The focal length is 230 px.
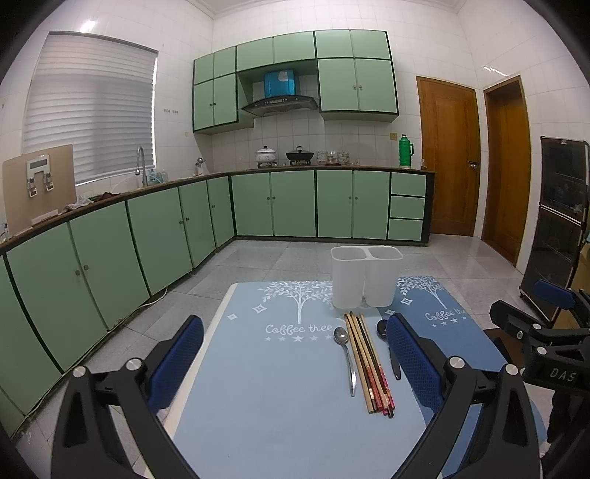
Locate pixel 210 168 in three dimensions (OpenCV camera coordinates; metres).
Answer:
(-1.172, -1.142, 2.839)

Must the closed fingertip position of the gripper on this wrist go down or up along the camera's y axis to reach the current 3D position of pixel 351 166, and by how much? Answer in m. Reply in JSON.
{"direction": "up", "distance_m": 0.849}

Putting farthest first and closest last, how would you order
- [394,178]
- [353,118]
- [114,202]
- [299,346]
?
1. [353,118]
2. [394,178]
3. [114,202]
4. [299,346]

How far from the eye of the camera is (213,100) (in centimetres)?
212.8

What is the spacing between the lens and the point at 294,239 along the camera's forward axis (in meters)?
2.495

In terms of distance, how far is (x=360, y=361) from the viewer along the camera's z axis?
1.111ft

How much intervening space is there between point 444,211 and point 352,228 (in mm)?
1386

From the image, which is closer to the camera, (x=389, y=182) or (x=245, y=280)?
(x=245, y=280)

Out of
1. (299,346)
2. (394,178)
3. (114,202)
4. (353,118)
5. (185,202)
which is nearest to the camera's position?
(299,346)

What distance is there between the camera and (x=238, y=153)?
277.8 centimetres

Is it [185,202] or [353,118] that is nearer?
[185,202]

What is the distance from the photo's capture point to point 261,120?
254.8cm

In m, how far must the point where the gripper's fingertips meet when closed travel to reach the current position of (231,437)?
0.249

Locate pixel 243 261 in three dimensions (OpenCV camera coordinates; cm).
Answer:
(-46.9, 10.3, 201.8)

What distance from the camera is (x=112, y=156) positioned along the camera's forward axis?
1342mm

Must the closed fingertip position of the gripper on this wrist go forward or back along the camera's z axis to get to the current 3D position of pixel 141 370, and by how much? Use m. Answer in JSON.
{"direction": "back", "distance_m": 0.070}

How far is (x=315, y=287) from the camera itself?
22.75 inches

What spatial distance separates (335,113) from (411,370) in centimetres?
247.7

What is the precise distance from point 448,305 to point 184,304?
4.885 feet

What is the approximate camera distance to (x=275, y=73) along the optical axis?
2006 millimetres

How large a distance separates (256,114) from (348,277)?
266.8 cm

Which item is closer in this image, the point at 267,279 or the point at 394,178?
the point at 267,279

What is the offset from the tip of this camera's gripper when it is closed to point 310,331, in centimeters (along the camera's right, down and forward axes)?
(3.1, 12.7, 29.8)

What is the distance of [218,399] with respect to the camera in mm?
277

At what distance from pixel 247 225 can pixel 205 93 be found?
1761mm

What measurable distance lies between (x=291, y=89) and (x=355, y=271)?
2458mm

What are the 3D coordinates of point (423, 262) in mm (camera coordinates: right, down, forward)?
(1165, 113, 1805)
